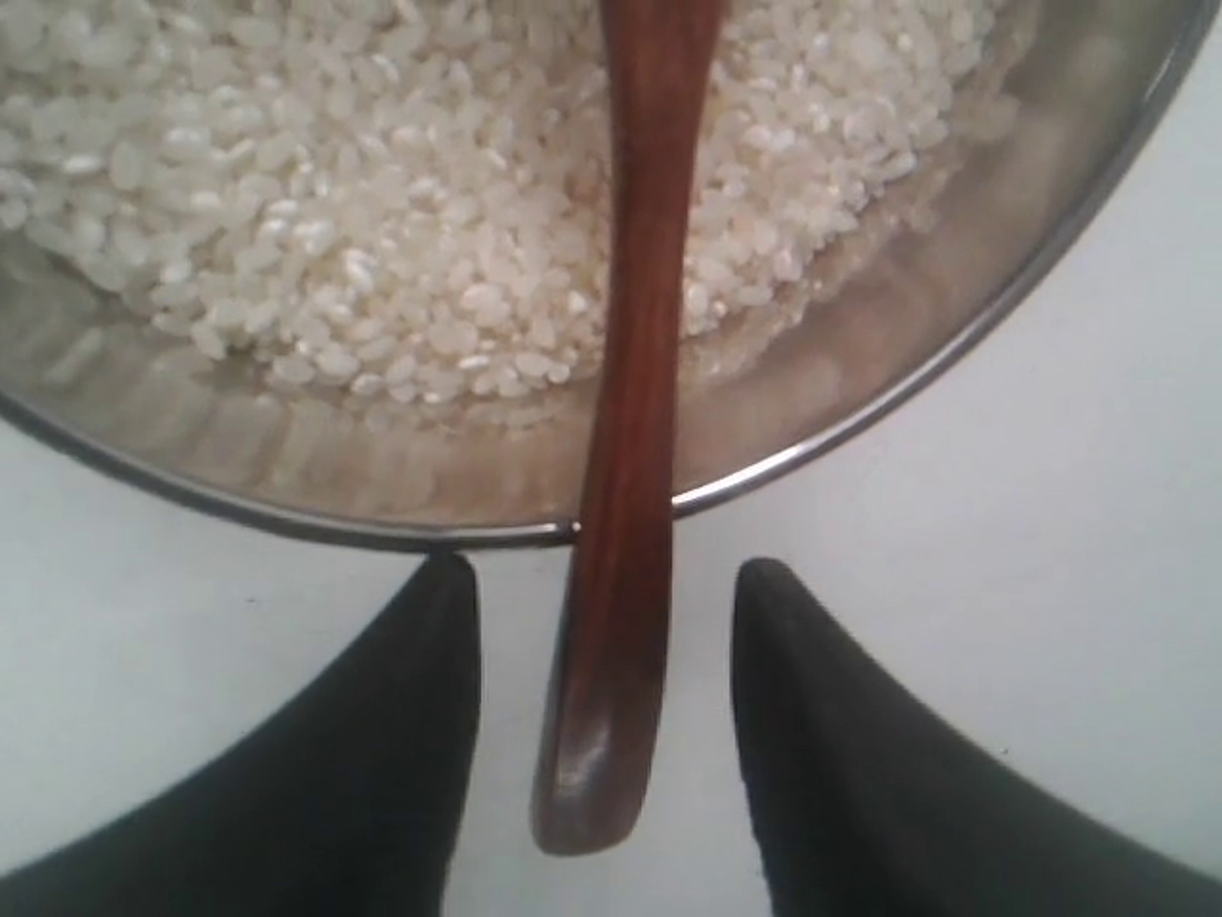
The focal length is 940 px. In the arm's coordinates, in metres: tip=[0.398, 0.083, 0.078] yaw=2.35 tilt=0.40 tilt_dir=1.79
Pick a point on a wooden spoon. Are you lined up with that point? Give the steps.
Wooden spoon: pixel (604, 705)
Going straight down, the gripper lands at: (621, 682)
Gap right in the picture: about -0.004 m
Gap up in the picture: about 0.002 m
Picture right, in the arm's axes = (cos(yaw), sin(yaw)) = (cos(2.35), sin(2.35)) = (-0.703, 0.711)
Picture up, in the arm's axes = (-sin(yaw), cos(yaw)) = (-0.711, -0.703)
Move = gap right * picture right + gap up * picture up = -0.004 * (-0.703, 0.711) + 0.002 * (-0.711, -0.703) = (0.001, -0.004) m
Target = tip + move = (0.398, 0.083) + (0.001, -0.004) = (0.399, 0.079) m
Distance to move = sqrt(0.001^2 + (-0.004)^2) = 0.004 m
Lined up (within 0.02 m)? 0.004 < 0.02, so yes
